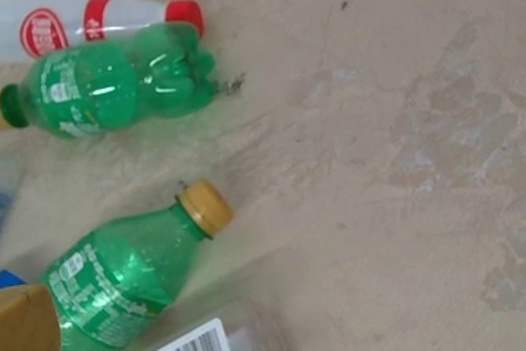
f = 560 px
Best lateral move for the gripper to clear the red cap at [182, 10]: right.
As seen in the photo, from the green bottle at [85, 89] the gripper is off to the right.
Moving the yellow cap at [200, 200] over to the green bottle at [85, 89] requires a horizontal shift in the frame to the left.
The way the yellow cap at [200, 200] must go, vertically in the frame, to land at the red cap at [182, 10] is up.
